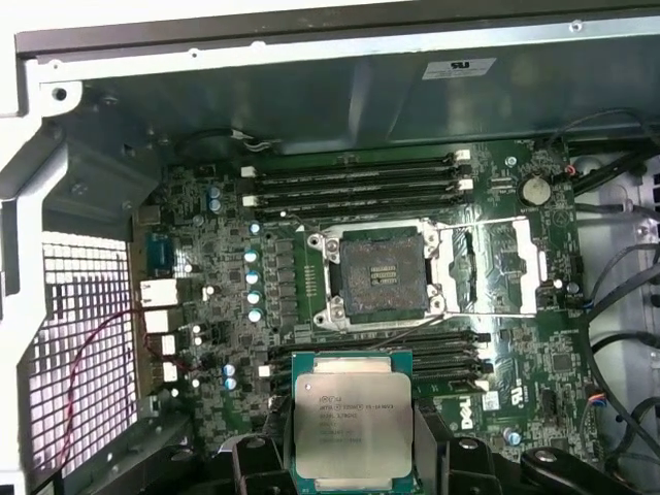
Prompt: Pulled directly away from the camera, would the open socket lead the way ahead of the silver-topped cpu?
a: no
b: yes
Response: b

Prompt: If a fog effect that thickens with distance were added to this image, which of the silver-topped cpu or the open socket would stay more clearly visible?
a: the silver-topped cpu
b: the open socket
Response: a

